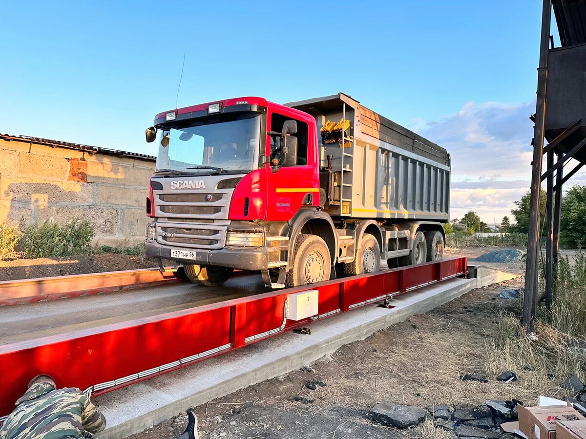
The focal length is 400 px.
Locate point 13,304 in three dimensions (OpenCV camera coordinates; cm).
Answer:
(-329, 100, 473)

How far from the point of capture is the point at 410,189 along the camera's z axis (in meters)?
9.18

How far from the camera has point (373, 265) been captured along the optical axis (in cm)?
761

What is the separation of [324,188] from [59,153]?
7.49 m

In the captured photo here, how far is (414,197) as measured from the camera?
31.0ft

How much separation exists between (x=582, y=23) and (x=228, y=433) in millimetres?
7613

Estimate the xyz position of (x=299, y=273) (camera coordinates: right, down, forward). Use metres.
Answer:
(0.08, 0.72, 5.37)

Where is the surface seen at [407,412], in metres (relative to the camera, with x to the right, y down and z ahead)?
(0.93, 1.58, 3.28)

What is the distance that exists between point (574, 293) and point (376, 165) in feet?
12.4

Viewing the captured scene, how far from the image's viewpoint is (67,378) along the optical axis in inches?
106

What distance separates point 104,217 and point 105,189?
0.79 metres

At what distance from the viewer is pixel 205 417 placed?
3.15 m

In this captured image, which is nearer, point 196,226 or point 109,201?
point 196,226

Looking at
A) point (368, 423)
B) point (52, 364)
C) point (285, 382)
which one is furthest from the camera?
point (285, 382)

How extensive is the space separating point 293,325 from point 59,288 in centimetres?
305

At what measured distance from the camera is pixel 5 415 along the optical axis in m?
2.40

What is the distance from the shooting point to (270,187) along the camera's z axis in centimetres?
496

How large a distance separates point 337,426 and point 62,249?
830 cm

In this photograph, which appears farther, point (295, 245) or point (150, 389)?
point (295, 245)

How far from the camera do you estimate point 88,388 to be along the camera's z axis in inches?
104

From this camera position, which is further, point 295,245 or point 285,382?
point 295,245

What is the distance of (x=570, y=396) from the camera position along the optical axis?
373cm

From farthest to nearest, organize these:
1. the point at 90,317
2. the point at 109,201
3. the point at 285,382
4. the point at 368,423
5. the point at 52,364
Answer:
the point at 109,201
the point at 90,317
the point at 285,382
the point at 368,423
the point at 52,364
